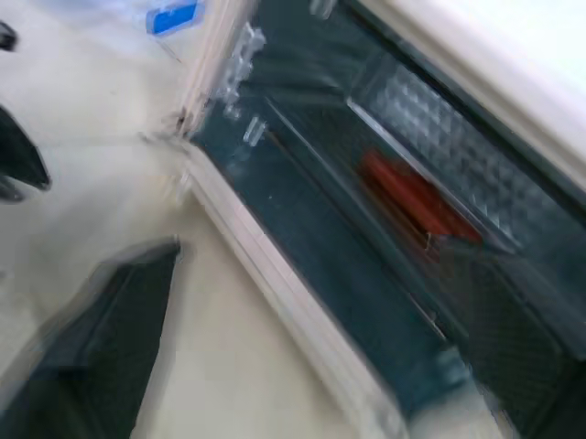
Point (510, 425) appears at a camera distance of seventy-one millimetres.
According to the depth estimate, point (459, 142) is three hundred seventy-one millimetres from the camera.
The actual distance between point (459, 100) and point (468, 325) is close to one hundred twenty-three millimetres.
